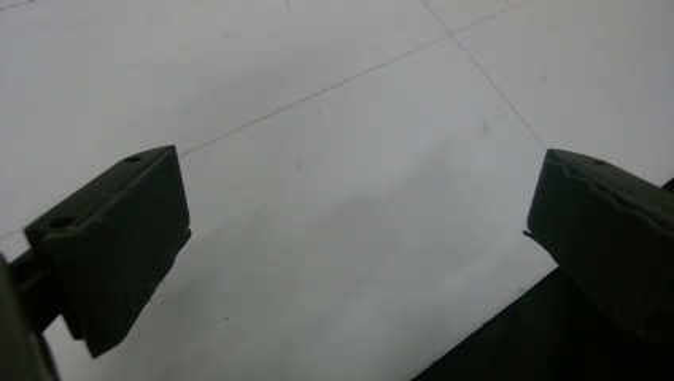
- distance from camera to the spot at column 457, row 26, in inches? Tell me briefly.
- Depth: 6.5 inches.
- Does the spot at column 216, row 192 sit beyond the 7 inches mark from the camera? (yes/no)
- No.
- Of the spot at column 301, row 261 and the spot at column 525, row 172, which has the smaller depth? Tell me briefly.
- The spot at column 301, row 261 sits closer.
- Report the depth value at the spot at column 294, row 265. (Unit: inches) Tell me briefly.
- I'd say 4.6 inches.
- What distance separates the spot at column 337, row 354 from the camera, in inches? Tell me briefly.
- I'd say 4.3 inches.
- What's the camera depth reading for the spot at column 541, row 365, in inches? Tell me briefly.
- Approximately 4.6 inches.
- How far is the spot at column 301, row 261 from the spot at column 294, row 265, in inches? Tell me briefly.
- ~0.1 inches
